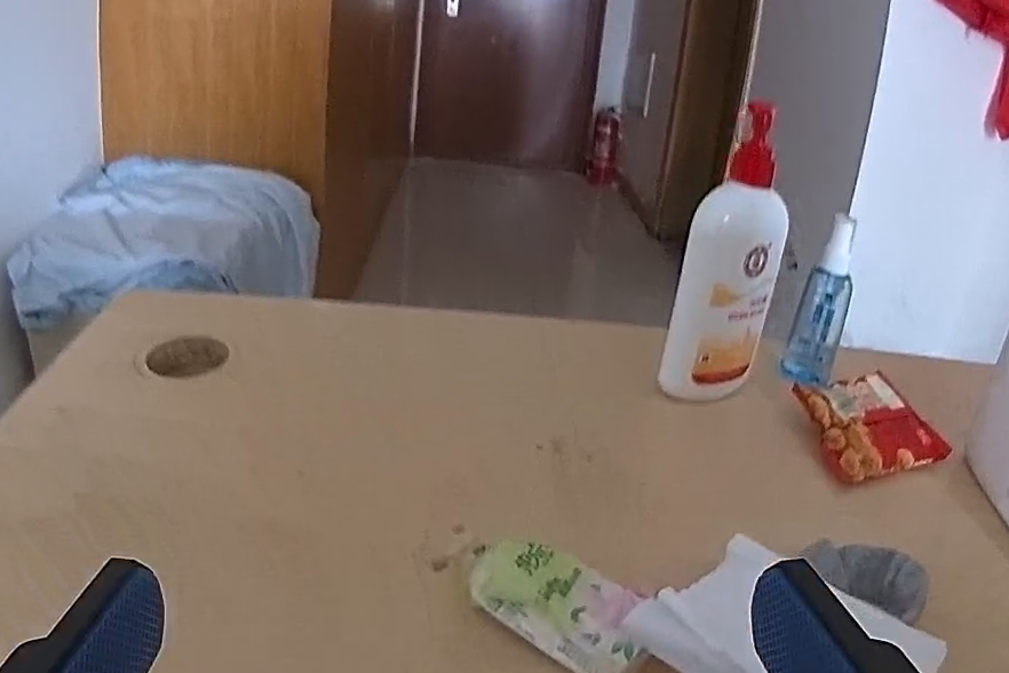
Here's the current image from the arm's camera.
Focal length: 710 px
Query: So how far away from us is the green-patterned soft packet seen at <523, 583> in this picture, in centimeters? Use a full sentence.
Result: The camera is separated from the green-patterned soft packet seen at <523, 583> by 27.1 centimeters.
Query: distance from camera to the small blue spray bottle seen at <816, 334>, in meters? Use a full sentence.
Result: The small blue spray bottle seen at <816, 334> has a depth from the camera of 0.466 meters.
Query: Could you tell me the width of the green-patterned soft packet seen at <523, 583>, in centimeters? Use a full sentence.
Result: The breadth of the green-patterned soft packet seen at <523, 583> is about 3.8 centimeters.
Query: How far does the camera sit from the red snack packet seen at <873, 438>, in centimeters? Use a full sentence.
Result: From the viewpoint of this photo, the red snack packet seen at <873, 438> is 39.1 centimeters away.
